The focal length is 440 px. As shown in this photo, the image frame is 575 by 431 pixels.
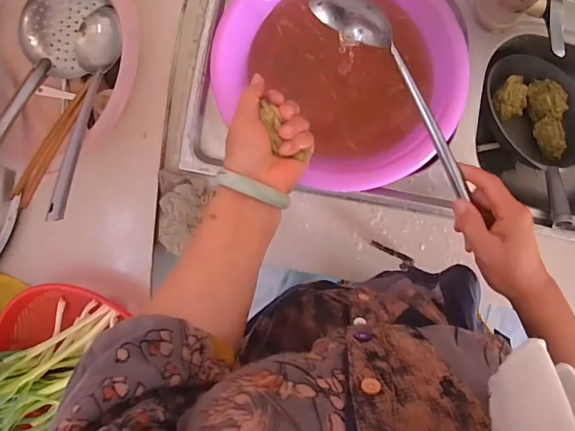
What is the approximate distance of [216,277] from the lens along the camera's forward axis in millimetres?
374

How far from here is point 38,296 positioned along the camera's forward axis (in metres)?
0.612

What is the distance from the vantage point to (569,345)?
33.1 centimetres

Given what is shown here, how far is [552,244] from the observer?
0.552 meters

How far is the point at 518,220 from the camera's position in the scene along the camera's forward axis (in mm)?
361

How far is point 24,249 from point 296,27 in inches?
21.88

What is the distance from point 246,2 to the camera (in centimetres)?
56.7

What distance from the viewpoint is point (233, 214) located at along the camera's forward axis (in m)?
0.391

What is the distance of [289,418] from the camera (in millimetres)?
226

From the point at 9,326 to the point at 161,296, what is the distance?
436mm

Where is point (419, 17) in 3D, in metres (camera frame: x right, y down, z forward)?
(0.184, -0.276, 0.554)

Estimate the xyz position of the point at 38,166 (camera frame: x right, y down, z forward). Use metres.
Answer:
(-0.314, -0.059, 0.492)

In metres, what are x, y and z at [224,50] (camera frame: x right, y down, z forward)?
(-0.088, -0.230, 0.583)

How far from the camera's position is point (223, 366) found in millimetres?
333

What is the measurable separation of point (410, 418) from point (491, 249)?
20.4cm
